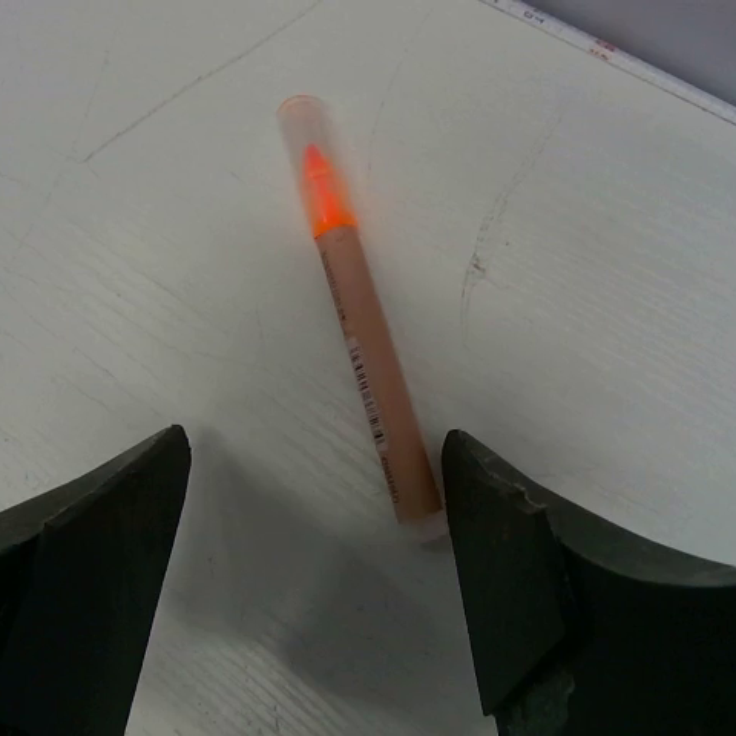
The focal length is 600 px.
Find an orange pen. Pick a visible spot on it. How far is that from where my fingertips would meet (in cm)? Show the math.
Where the fingertips would meet: pixel (313, 443), depth: about 14.9 cm
Orange pen: pixel (302, 118), depth: about 17.0 cm
Forward = object depth - fingertip depth = 17.0 - 14.9 = 2.1 cm
Right of the fingertips: about -0.4 cm
Down from the fingertips: about -9.0 cm
Total distance = sqrt(forward^2 + right^2 + down^2) = sqrt(2.1^2 + (-0.4)^2 + (-9.0)^2) = 9.3 cm
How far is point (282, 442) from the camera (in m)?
0.16
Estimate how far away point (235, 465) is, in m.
0.16
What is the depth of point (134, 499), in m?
0.11
